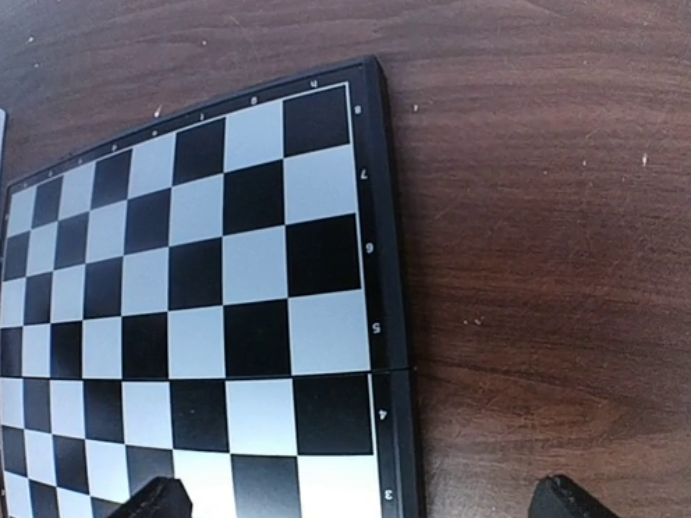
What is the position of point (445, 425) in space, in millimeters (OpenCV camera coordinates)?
(39, 66, 178)

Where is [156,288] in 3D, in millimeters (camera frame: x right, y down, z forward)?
(-91, 14, 216)

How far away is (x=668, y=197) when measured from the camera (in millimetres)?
166

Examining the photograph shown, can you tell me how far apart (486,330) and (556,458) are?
5.9 centimetres

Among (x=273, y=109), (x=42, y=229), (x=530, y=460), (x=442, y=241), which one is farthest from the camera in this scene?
(x=42, y=229)

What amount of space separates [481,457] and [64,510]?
0.743 ft

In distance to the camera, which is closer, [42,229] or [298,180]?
[298,180]

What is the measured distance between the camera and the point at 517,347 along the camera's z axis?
17.5 centimetres

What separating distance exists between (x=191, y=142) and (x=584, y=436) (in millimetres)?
225

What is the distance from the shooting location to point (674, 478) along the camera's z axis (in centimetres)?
14.2

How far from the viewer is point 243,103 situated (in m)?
0.223

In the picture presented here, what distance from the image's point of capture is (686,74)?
17.2cm

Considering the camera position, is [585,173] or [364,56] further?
[364,56]

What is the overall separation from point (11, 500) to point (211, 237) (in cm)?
23.0

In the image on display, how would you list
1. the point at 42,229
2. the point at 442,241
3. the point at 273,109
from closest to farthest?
the point at 442,241 < the point at 273,109 < the point at 42,229

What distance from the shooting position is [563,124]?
18.7 centimetres

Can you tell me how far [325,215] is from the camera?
0.641 ft

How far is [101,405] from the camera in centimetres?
21.4

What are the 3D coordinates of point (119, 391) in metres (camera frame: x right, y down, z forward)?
(-0.113, 0.066, 0.211)

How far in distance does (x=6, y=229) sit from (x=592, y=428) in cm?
36.7

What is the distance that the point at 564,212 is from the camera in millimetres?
180

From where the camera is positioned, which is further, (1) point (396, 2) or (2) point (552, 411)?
(1) point (396, 2)

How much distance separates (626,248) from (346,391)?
4.97 inches
